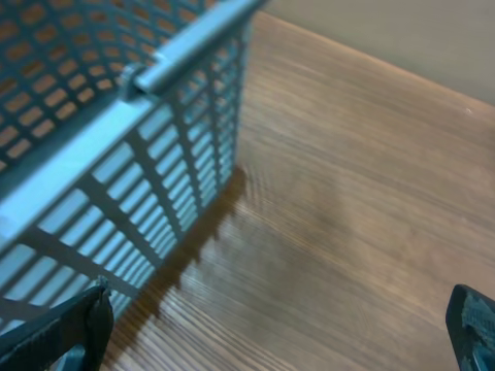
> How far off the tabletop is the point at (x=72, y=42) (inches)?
4.9
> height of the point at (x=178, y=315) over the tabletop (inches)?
0.0
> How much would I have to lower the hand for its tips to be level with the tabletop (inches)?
11.9
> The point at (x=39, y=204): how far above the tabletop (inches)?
10.8
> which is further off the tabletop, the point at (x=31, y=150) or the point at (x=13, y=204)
point at (x=13, y=204)
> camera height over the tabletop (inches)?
15.8
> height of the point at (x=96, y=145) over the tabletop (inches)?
10.8
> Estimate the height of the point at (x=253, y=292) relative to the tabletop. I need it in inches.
0.0
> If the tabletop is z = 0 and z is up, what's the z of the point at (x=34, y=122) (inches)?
2.8
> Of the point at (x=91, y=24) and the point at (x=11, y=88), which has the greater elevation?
point at (x=91, y=24)
